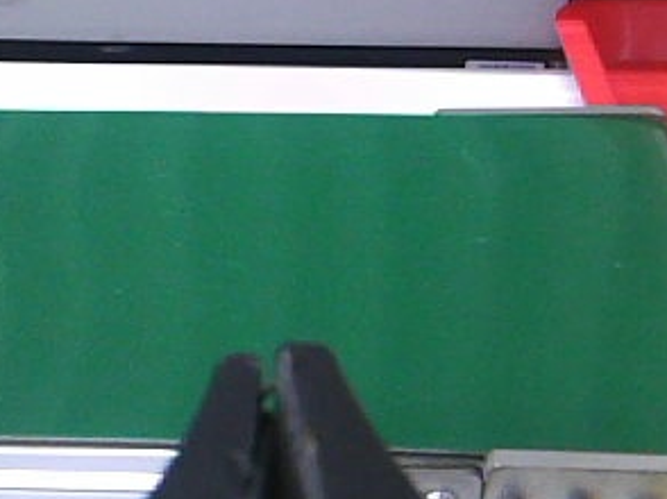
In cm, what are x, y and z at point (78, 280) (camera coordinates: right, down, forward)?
(-6.9, 0.8, 29.9)

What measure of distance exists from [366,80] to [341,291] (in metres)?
0.26

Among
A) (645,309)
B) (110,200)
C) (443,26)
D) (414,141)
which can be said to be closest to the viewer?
(645,309)

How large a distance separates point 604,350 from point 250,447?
0.20 m

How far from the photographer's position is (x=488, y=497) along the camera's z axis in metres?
0.25

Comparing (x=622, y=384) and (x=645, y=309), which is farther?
(x=645, y=309)

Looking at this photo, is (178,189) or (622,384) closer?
(622,384)

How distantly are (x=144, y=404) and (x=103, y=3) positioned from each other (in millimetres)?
335

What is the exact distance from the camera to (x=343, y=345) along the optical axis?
0.28 m

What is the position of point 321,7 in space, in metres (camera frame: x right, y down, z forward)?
(-0.006, -0.119, 0.544)

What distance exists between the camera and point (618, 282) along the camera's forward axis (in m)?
0.30

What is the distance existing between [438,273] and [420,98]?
0.24 meters

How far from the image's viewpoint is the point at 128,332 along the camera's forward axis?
282 mm

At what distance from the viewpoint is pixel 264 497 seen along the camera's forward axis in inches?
3.50

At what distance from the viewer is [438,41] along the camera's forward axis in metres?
0.55

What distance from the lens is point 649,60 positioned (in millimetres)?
539

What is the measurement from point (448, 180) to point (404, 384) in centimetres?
9.0

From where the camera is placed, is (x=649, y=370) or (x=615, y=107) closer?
(x=649, y=370)

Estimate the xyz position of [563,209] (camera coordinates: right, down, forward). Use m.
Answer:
(0.066, -0.012, 0.329)

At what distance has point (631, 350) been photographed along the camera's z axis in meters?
0.28

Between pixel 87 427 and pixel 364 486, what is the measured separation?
0.18 metres

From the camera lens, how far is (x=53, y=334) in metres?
0.28

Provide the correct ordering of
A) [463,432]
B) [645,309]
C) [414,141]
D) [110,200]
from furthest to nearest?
[414,141]
[110,200]
[645,309]
[463,432]
